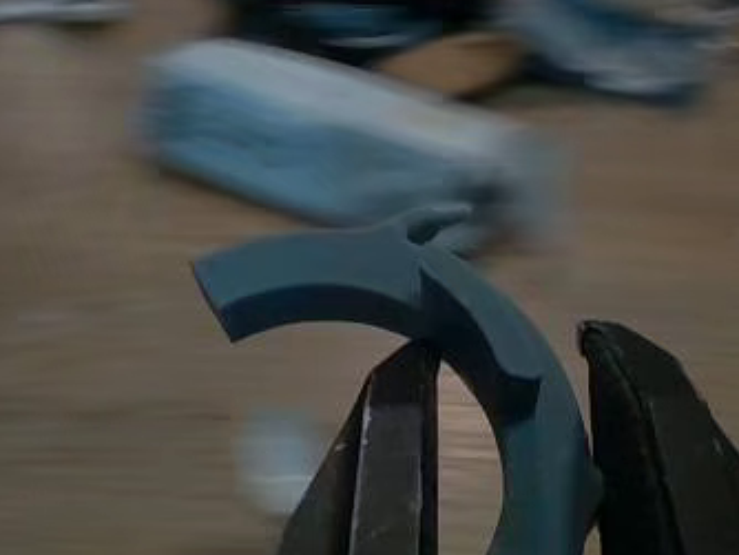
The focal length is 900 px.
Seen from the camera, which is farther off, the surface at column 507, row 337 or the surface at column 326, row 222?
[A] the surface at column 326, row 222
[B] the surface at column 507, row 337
[A] the surface at column 326, row 222
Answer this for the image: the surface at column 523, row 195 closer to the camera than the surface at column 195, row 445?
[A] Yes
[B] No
[B] No
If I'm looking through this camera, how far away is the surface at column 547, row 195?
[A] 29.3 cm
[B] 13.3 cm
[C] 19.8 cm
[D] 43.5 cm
[A] 29.3 cm
